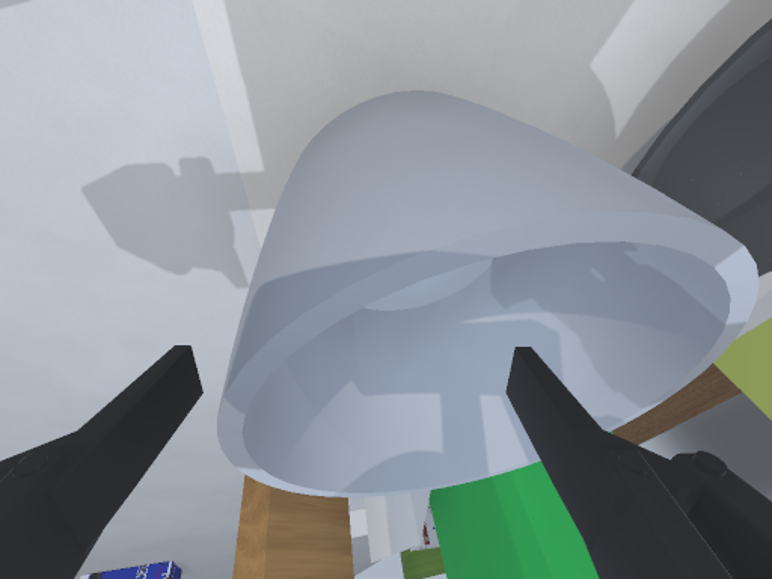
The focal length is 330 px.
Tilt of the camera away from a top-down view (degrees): 46 deg
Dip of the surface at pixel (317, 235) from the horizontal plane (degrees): 87 deg
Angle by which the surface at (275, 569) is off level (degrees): 90 deg
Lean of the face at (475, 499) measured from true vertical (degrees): 0 deg
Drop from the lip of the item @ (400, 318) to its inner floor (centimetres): 7.7 cm
